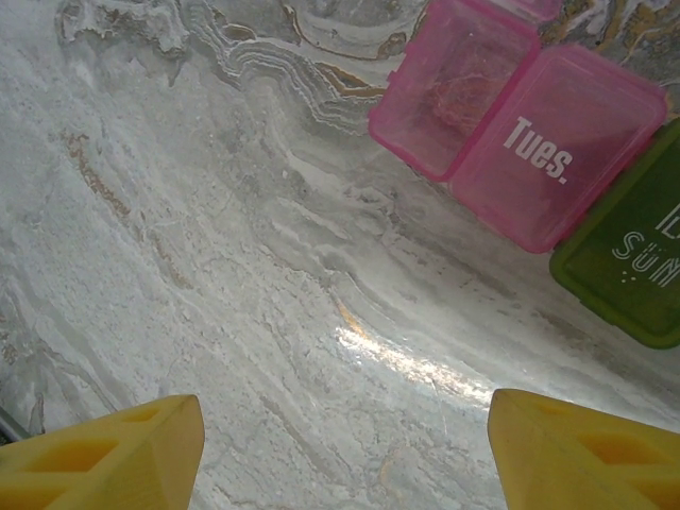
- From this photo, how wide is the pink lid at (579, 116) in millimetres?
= 28
